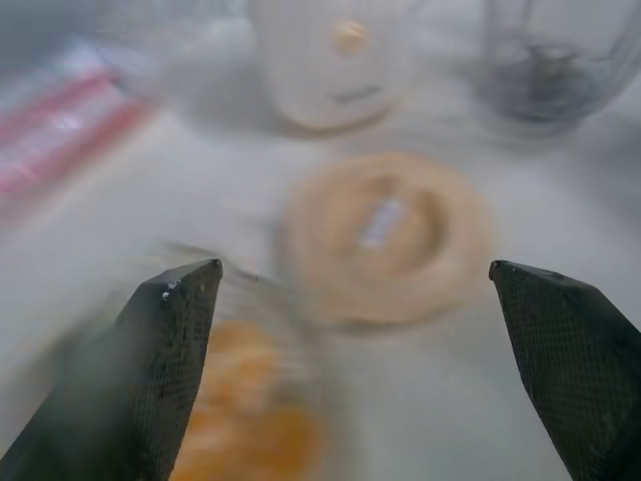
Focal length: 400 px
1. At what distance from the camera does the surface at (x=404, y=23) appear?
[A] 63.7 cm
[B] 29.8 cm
[B] 29.8 cm
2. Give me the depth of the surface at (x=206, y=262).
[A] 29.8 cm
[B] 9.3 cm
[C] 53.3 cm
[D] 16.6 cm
[B] 9.3 cm
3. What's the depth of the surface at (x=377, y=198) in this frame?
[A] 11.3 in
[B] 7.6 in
[A] 11.3 in
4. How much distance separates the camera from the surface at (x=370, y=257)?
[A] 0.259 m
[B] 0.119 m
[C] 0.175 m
[A] 0.259 m
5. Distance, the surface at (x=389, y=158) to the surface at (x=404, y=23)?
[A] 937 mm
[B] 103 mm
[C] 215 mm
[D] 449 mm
[B] 103 mm
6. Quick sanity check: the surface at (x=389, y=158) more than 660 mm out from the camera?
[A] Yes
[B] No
[B] No
